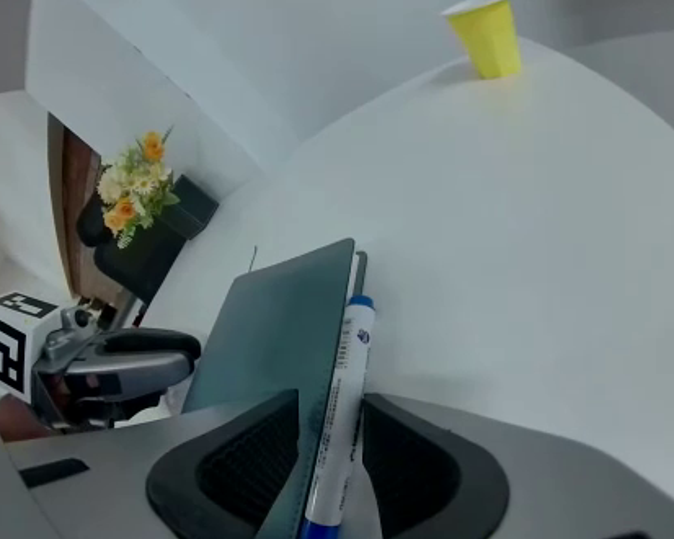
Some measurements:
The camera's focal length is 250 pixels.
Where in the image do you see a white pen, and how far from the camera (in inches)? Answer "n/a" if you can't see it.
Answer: <345, 376>, 5 inches
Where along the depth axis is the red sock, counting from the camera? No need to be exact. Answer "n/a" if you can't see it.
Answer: n/a
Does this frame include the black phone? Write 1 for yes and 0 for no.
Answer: 0
